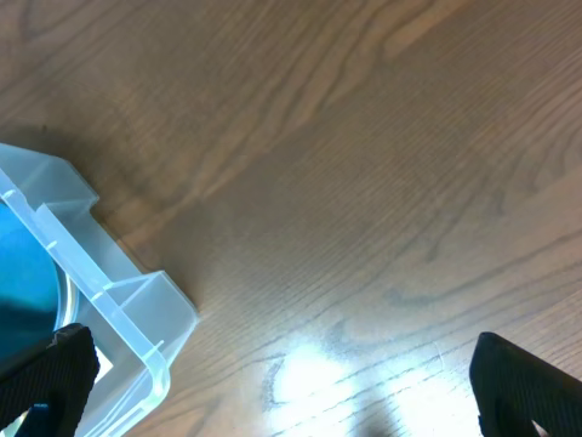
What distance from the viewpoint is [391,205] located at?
1.239 ft

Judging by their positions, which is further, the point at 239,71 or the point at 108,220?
the point at 108,220

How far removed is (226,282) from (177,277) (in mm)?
53

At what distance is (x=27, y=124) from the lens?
415mm

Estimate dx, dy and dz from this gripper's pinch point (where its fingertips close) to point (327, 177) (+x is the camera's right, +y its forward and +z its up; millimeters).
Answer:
(39, 287, 74)

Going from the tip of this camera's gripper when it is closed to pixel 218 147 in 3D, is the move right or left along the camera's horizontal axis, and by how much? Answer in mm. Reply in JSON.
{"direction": "left", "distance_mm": 69}

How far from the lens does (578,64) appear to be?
34.8 centimetres

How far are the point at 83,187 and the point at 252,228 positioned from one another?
182 millimetres

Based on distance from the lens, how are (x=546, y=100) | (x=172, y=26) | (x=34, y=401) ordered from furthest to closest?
1. (x=172, y=26)
2. (x=546, y=100)
3. (x=34, y=401)

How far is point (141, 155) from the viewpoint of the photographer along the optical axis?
1.322ft

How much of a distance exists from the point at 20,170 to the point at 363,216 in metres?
0.301

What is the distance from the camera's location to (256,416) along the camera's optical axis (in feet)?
1.357

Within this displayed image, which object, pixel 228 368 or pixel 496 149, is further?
pixel 228 368

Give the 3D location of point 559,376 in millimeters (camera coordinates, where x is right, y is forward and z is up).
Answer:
(47, 70, -28)

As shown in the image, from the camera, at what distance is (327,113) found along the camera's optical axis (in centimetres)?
37.7

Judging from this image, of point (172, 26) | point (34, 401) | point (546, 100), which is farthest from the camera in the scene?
point (172, 26)

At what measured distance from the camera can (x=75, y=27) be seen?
398 mm

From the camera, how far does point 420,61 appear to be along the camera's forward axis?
0.363 metres

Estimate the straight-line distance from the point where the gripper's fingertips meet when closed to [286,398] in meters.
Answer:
0.348

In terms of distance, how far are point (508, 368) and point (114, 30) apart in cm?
44.6

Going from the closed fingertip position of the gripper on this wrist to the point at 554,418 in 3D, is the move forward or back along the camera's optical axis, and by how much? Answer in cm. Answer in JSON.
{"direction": "back", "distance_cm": 2.8}

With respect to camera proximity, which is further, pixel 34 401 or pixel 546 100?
pixel 546 100

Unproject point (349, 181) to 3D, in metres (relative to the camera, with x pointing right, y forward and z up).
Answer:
(0.056, 0.380, 0.035)

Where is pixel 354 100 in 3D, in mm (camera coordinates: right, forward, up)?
(60, 373, 112)

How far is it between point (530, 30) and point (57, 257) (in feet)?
1.440

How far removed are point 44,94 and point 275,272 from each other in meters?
0.312

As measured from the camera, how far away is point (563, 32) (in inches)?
13.68
